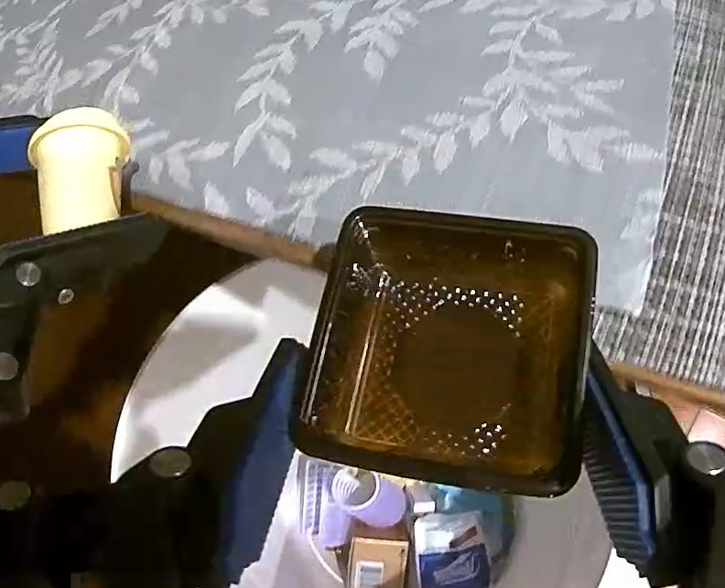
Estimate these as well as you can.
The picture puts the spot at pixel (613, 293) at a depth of 13.9 centimetres.
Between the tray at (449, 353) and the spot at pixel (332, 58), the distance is 13.1 centimetres.
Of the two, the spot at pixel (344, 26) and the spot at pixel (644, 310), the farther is the spot at pixel (344, 26).
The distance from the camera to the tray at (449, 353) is 12.1 centimetres.
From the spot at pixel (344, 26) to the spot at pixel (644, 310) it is 15.5 centimetres.
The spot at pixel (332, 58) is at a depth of 19.9 centimetres.
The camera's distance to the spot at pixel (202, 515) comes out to 7.7 centimetres.
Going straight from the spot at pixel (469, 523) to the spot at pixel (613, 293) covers 31.2 centimetres.
